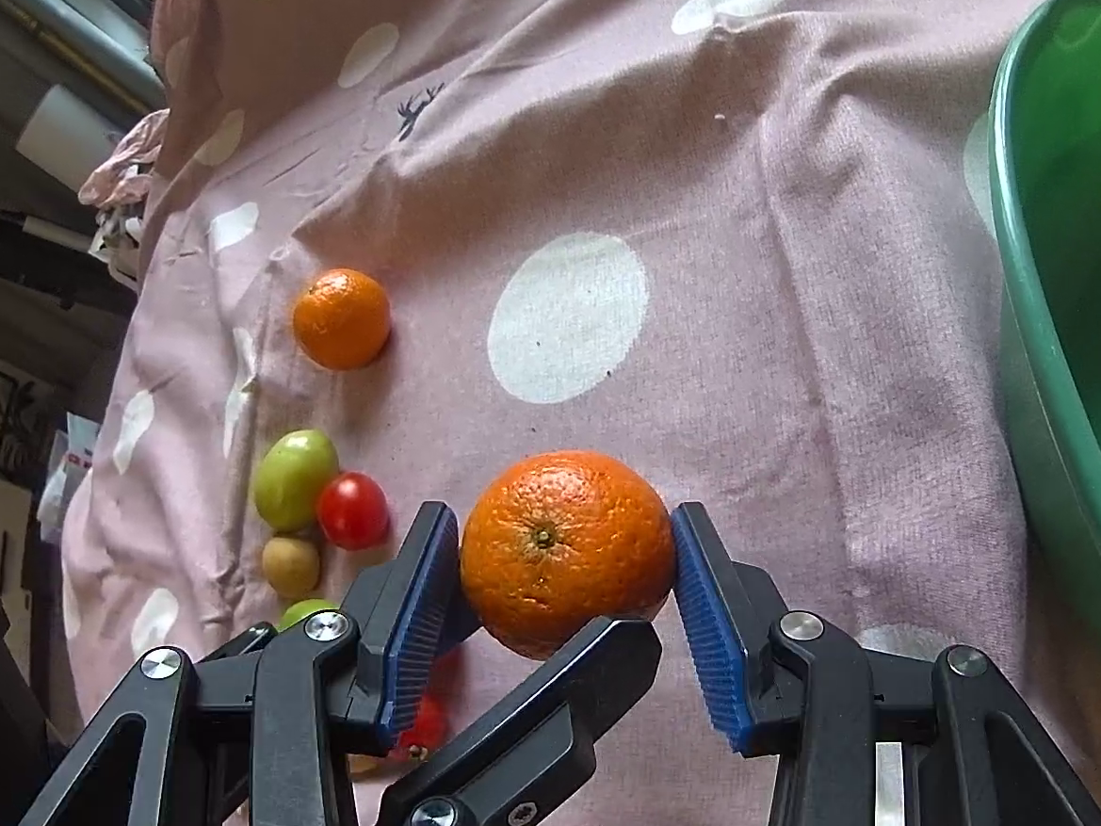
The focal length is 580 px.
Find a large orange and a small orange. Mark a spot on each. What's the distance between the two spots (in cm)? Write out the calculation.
Large orange: pixel (567, 540), depth ≈ 10.2 cm
Small orange: pixel (342, 319), depth ≈ 24.1 cm
Difference in the image plane ≈ 11.1 cm
Depth difference = 24.1 - 10.2 = 13.9 cm
Total distance = √(difference in the image plane² + depth difference²) = √(11.1² + 13.9²) = 17.8 cm
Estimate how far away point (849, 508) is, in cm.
13.0
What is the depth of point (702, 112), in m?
0.207
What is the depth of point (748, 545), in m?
0.153
